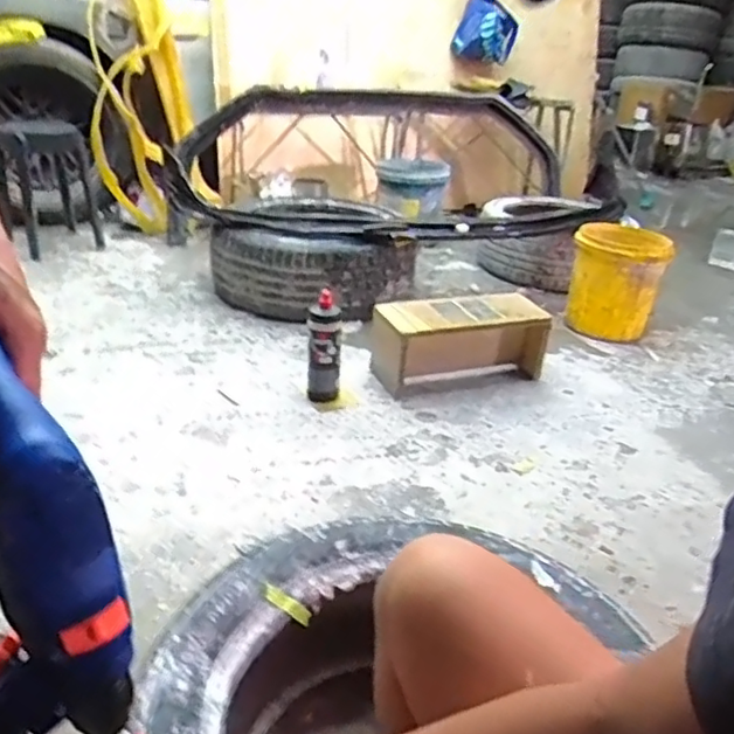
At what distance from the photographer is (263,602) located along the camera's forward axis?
33.37 inches

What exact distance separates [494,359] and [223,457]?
77.5cm

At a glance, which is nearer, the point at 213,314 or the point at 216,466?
the point at 216,466

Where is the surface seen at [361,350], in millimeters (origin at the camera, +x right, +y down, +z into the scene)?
(-15, -49, 2002)

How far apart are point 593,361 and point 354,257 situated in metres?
0.775

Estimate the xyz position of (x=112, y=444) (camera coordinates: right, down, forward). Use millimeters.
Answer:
(-552, 169, 1500)

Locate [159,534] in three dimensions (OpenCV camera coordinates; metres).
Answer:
(-0.375, 0.303, 1.248)

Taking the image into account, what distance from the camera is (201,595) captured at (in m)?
0.830

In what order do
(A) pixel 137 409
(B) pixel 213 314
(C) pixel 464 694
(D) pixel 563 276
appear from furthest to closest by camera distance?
(D) pixel 563 276
(B) pixel 213 314
(A) pixel 137 409
(C) pixel 464 694

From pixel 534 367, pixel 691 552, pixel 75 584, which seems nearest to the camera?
pixel 75 584

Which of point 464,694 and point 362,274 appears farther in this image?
point 362,274

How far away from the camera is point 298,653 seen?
926mm

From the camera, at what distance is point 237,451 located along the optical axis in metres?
1.510

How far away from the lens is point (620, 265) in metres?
2.119

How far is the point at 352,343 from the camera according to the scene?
2.058 metres

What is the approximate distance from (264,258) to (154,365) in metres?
0.469

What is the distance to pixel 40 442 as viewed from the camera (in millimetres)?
353

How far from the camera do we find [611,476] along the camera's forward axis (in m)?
1.518

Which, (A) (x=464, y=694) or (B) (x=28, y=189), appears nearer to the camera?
(A) (x=464, y=694)

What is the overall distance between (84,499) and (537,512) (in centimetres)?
116.1

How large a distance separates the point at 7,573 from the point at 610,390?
5.667 feet

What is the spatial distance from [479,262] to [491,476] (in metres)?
1.363

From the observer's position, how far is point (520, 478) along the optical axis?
4.904 ft
